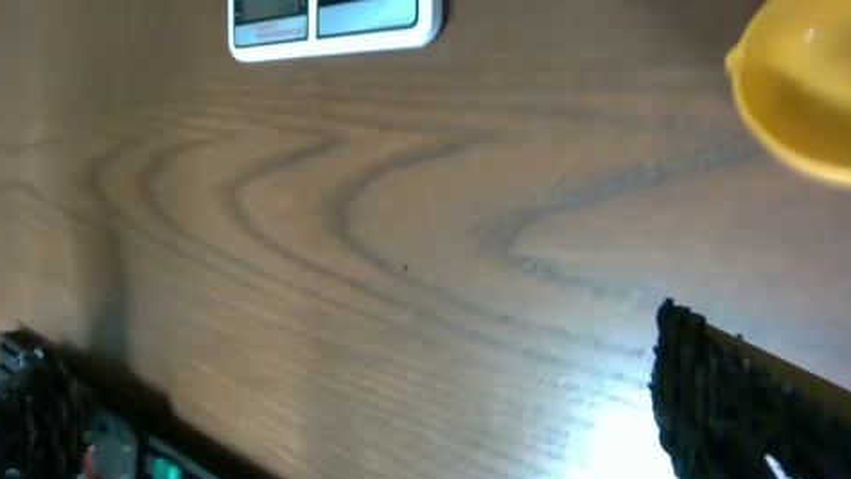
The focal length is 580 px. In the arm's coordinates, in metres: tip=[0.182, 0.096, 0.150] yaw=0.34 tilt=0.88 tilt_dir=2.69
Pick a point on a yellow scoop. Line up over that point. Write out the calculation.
Yellow scoop: pixel (826, 56)
Where the gripper would land: (631, 322)
Error right in the picture ≈ 0.067 m
Error up in the picture ≈ 0.084 m
Picture right, in the arm's axes = (cos(yaw), sin(yaw)) = (cos(0.34), sin(0.34)) = (0.943, 0.333)
Picture up, in the arm's axes = (-sin(yaw), cos(yaw)) = (-0.333, 0.943)
Move = error right × picture right + error up × picture up = 0.067 × (0.943, 0.333) + 0.084 × (-0.333, 0.943) = (0.035, 0.102) m
Target = tip + move = (0.182, 0.096) + (0.035, 0.102) = (0.217, 0.198) m
Length of the move = √(0.035² + 0.102²) = 0.108 m
Already lined up (within 0.02 m)? 0.108 ≥ 0.02, so no
